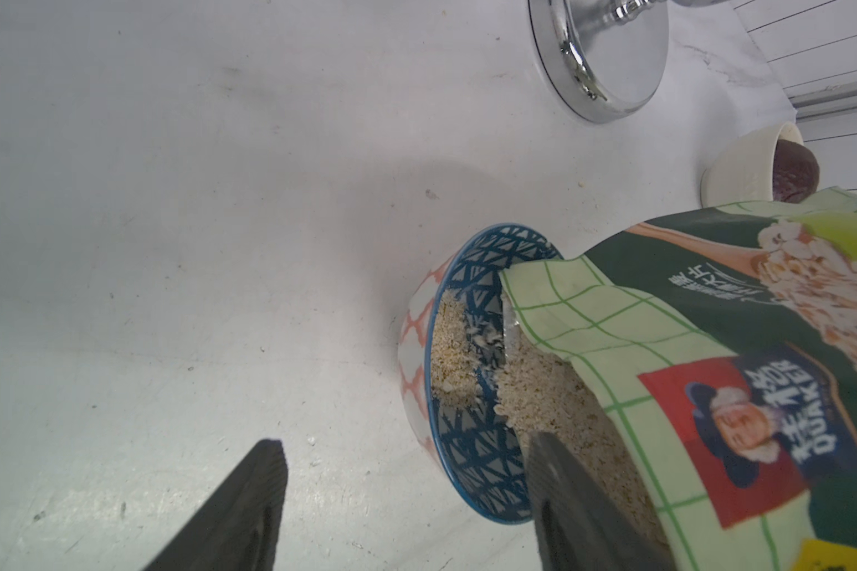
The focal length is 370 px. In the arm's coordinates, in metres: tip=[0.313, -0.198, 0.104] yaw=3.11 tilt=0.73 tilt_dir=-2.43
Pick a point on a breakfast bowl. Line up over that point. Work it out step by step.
Breakfast bowl: pixel (469, 262)
Going straight down, the gripper lands at: (280, 357)
Gap right in the image: about 0.077 m
Gap up in the image: about 0.039 m
Image right, in the arm's axes = (cos(yaw), sin(yaw)) = (cos(3.11), sin(3.11)) = (-1.000, 0.032)
Image up, in the arm's axes = (-sin(yaw), cos(yaw)) = (-0.032, -1.000)
Move = gap right * image right + gap up * image up = 0.077 * (-1.000, 0.032) + 0.039 * (-0.032, -1.000) = (-0.078, -0.037) m
Target = tip + move = (0.313, -0.198) + (-0.078, -0.037) = (0.235, -0.235) m
Length of the move = sqrt((-0.078)^2 + (-0.037)^2) = 0.086 m
Lined up to begin with (within 0.02 m)? 0.086 >= 0.02, so no
